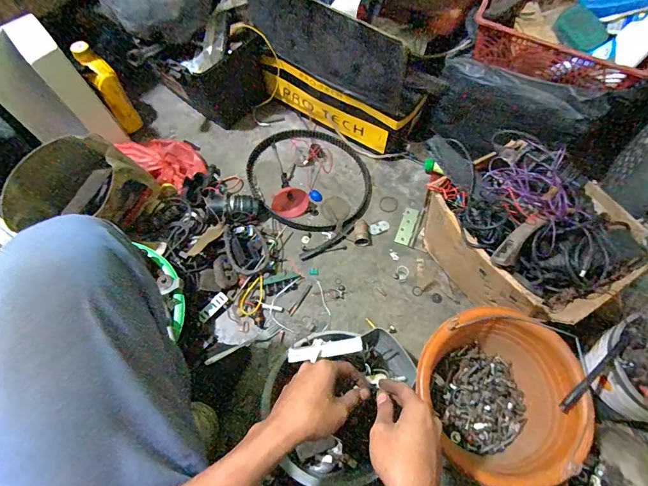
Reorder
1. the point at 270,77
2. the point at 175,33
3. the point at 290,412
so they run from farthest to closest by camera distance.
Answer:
the point at 270,77
the point at 175,33
the point at 290,412

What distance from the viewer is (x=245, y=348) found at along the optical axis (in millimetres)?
734

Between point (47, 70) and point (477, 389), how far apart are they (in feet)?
3.090

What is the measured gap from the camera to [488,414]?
0.624 metres

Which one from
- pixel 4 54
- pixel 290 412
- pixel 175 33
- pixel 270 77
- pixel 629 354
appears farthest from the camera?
pixel 270 77

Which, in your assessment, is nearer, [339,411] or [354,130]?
[339,411]

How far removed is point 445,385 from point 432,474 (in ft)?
0.974

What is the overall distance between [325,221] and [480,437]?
50.4cm

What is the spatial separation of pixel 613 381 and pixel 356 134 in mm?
706

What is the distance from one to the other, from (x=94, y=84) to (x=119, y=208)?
1.191 ft

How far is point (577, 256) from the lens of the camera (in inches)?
21.52

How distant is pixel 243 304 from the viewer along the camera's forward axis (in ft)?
2.552

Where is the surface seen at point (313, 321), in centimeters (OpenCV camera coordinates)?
(-2.1, 16.1, 76.4)

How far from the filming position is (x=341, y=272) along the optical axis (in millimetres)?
812

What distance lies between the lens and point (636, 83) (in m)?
0.647

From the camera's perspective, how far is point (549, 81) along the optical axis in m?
0.722

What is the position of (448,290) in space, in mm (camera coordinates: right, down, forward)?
(259, 100, 779)

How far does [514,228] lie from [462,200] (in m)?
0.098

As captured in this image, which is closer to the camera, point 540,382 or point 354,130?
point 540,382

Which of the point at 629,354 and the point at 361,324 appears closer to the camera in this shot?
the point at 629,354

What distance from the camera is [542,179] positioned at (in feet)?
1.934

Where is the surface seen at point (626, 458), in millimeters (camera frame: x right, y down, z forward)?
(485, 345, 598)

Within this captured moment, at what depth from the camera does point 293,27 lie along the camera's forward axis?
79.8 centimetres
